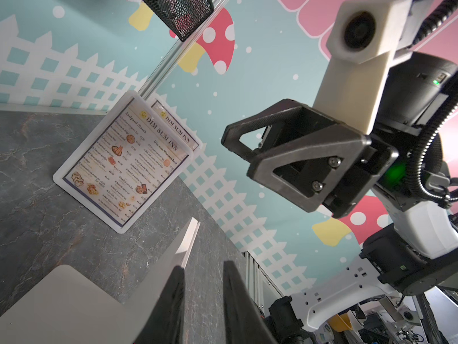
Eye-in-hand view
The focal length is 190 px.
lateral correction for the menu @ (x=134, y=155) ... Left.
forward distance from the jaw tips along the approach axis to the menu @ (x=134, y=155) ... 27.9 cm.
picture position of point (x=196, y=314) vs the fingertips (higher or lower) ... Lower.
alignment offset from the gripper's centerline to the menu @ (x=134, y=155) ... 12.9 cm left and 6.2 cm down.
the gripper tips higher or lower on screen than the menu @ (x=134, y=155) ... Lower.
